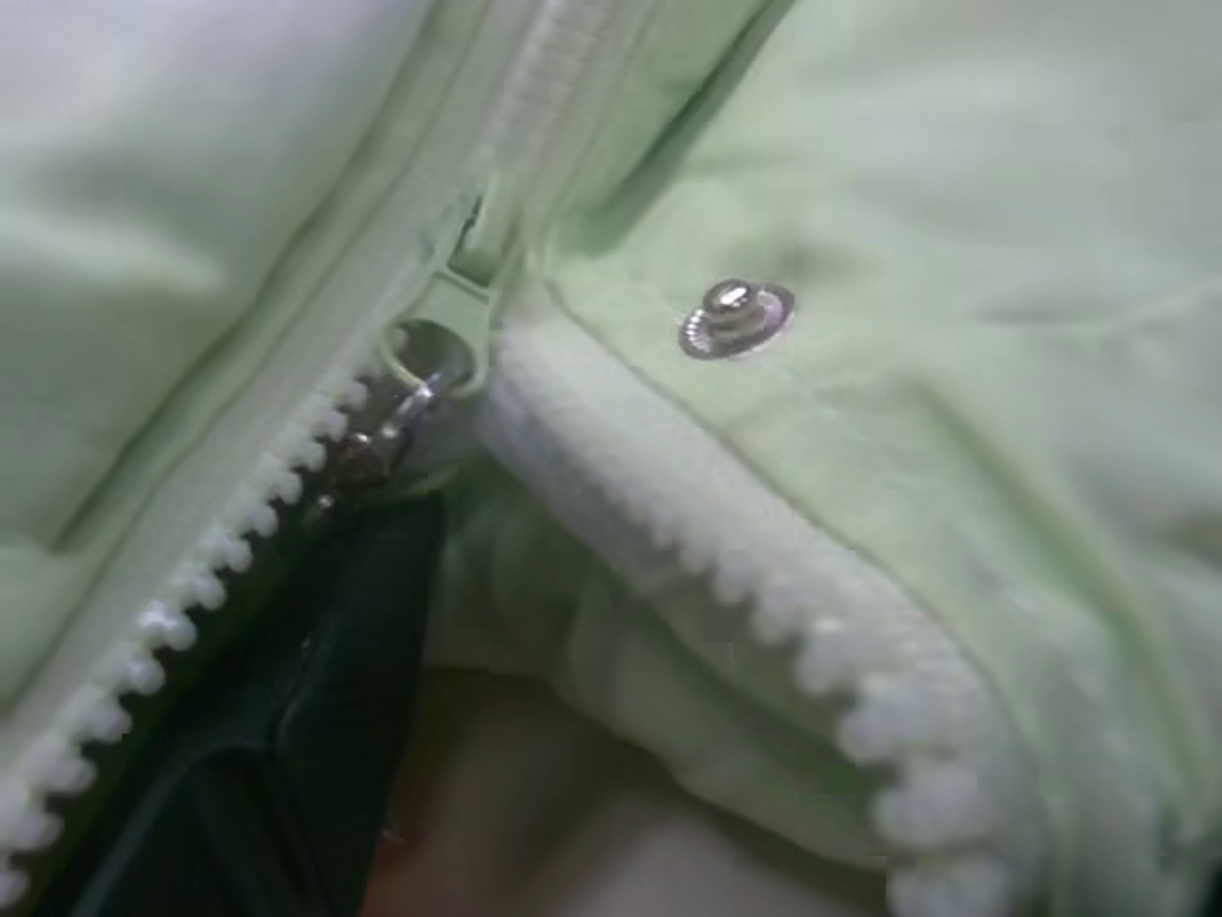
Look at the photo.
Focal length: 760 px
Let me know the length of the silver snap button. A rough figure will do.
Answer: 12 mm.
How far does the camera sit from the silver snap button?
(a) 76 mm
(b) 115 mm
(c) 176 mm
(d) 49 mm
Answer: a
